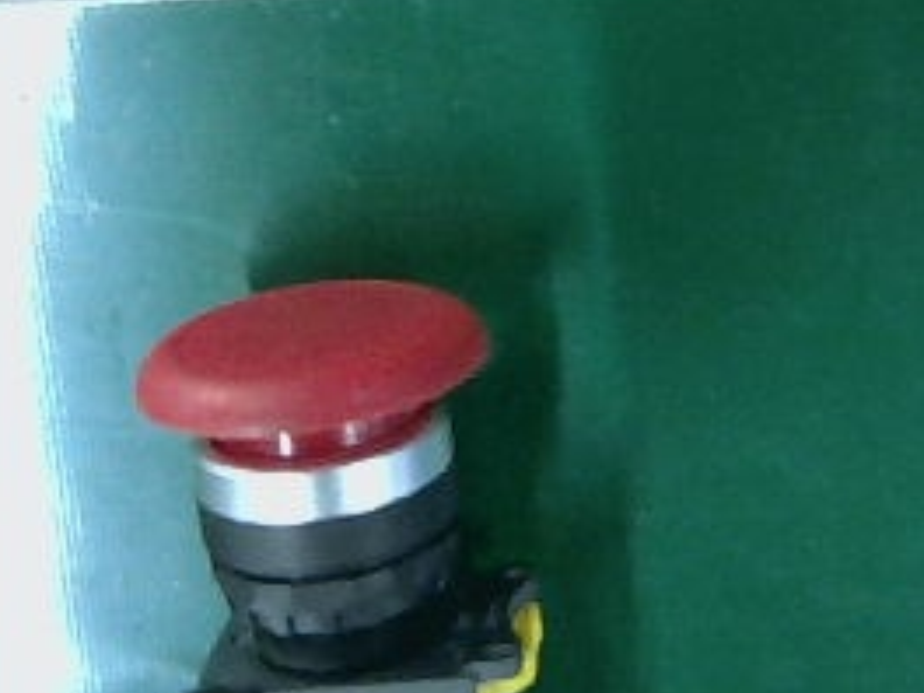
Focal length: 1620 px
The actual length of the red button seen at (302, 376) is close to 40 mm.
